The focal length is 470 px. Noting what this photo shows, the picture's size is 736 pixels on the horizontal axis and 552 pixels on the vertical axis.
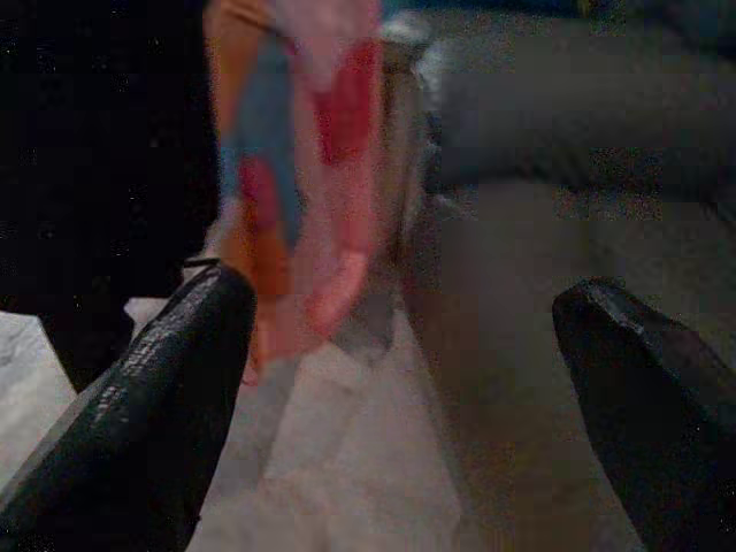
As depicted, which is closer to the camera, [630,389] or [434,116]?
[630,389]

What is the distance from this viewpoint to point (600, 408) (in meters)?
0.09

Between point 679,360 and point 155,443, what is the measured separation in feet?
0.24

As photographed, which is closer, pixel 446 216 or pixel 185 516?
pixel 185 516

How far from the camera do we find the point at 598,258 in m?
0.57

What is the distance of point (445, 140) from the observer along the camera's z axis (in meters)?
0.61

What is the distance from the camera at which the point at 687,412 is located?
63 millimetres

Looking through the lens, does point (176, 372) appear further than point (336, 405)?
No

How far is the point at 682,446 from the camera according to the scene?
64 millimetres

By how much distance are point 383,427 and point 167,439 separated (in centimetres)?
81.3

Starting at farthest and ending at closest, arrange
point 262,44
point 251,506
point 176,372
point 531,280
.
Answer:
point 251,506 → point 531,280 → point 262,44 → point 176,372

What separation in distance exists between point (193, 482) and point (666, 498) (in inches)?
2.79

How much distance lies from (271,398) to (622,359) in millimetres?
829

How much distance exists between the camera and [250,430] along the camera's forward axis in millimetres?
799

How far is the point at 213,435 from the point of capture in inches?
3.06

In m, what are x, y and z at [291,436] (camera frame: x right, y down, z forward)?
(-0.130, 0.285, 0.800)

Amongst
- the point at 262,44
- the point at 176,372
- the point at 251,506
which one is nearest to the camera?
the point at 176,372

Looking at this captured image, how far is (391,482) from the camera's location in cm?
76.5

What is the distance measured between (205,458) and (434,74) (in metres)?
0.64

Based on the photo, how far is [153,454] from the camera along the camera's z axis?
60 mm

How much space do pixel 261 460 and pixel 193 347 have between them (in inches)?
30.29

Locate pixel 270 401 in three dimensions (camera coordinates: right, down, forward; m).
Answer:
(-0.174, 0.237, 0.842)

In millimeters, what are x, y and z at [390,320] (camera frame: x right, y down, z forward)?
(50, 108, 1016)
